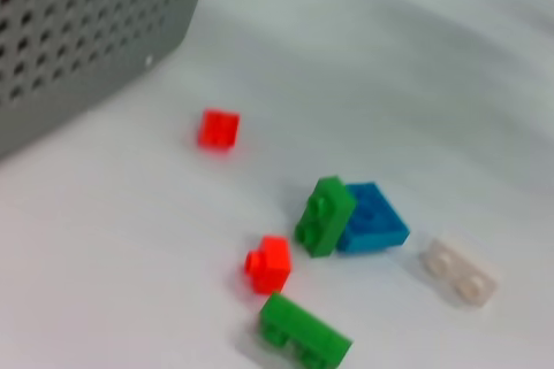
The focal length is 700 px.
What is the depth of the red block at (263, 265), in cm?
26.4
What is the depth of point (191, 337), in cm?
23.4
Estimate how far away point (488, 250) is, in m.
0.330
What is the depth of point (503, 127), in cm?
44.3
